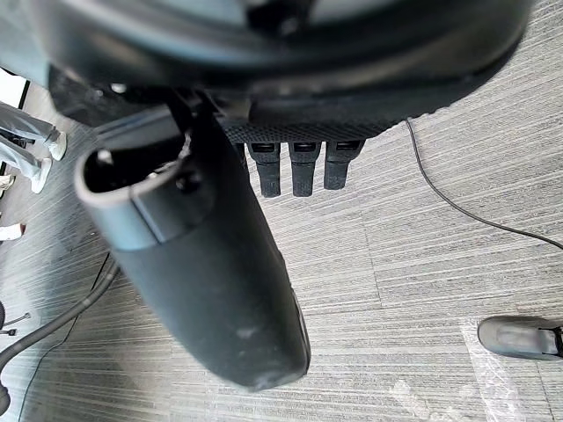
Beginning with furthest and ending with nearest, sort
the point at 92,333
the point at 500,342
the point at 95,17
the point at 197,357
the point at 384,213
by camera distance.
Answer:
the point at 92,333, the point at 384,213, the point at 500,342, the point at 197,357, the point at 95,17

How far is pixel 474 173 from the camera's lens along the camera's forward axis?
0.55 meters

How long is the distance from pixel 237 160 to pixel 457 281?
60.2 centimetres

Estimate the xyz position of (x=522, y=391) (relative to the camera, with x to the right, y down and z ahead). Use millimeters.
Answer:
(414, 307, 450)

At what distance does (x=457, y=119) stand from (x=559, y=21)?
279 millimetres

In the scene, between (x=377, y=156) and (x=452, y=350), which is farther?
(x=377, y=156)

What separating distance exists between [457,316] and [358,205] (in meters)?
0.31

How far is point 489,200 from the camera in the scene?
52.4 cm

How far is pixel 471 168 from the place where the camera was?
1.803 ft

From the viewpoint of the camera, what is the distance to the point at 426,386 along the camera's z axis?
0.53 meters

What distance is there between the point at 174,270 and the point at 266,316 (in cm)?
3.1

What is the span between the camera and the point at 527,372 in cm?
45.2

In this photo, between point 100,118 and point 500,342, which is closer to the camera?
point 100,118

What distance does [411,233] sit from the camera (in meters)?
0.59

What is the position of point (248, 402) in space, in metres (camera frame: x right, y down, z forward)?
(-0.100, 0.501, 0.712)

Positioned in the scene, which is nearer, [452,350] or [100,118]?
[100,118]

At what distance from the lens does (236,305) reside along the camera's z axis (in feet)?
0.23

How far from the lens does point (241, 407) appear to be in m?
0.72

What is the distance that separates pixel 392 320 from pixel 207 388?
1.909 feet

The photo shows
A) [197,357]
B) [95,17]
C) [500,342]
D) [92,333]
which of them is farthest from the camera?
[92,333]

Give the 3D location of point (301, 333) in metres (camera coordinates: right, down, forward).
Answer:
(0.005, 0.042, 0.094)

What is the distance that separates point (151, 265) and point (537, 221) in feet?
2.12

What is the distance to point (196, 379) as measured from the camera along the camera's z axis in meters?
0.81
